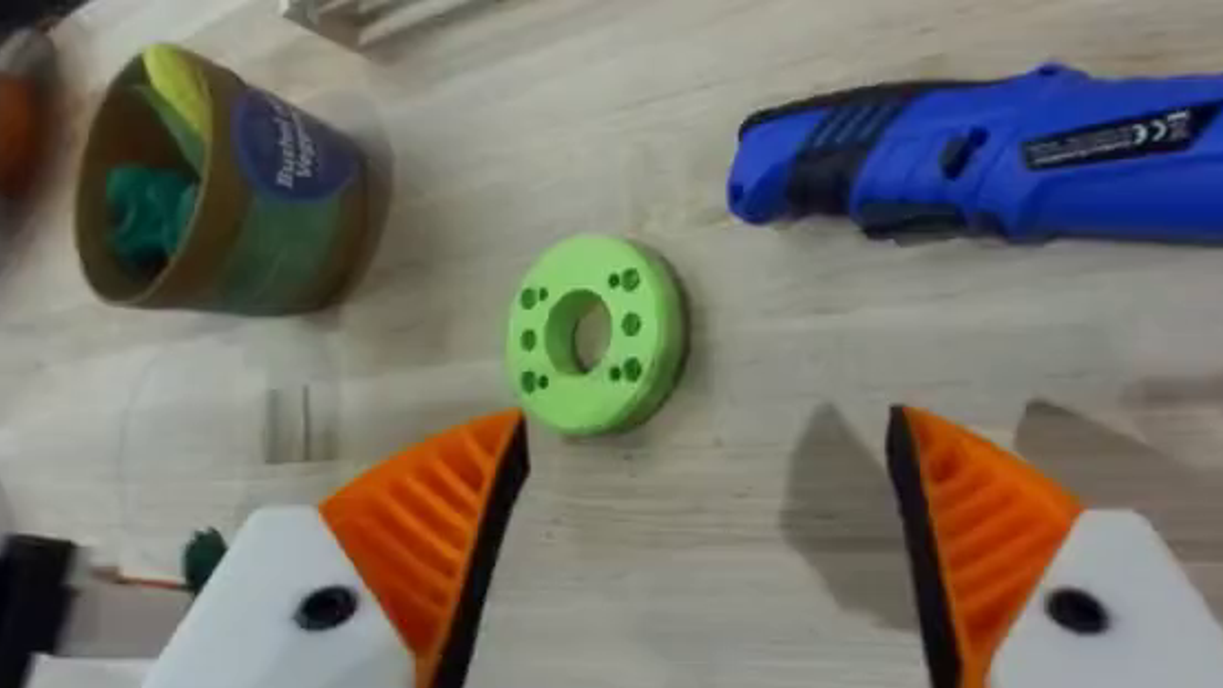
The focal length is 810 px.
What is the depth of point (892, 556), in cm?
29.5
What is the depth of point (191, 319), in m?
0.56
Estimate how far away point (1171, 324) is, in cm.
25.5
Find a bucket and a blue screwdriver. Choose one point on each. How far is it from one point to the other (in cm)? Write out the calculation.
Bucket: at (217, 189), depth: about 38.5 cm
Blue screwdriver: at (1071, 144), depth: about 23.4 cm
Gap in the image plane: about 33.5 cm
Depth gap = 38.5 - 23.4 = 15.1 cm
Distance = sqrt(gap in the image plane^2 + depth gap^2) = sqrt(33.5^2 + 15.1^2) = 36.7 cm
